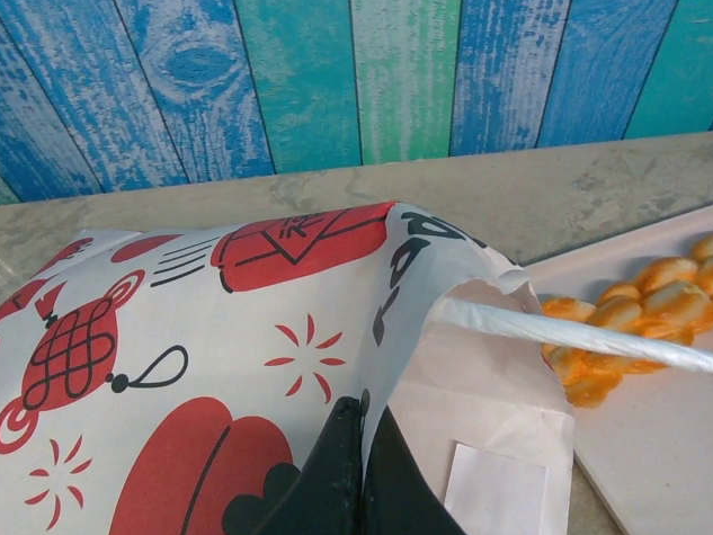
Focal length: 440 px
what depth is the paper bag seen at 221,323 at
0.141 meters
Tell me the depth offset from the surface at 282,463 to the surface at 553,38.
0.280 meters
Check whether the distance from the camera to the surface at 229,217 exceeds 0.6 meters. Write 1 for yes and 0 for no.
0
Depth reading at the surface at 242,97?
0.418 meters
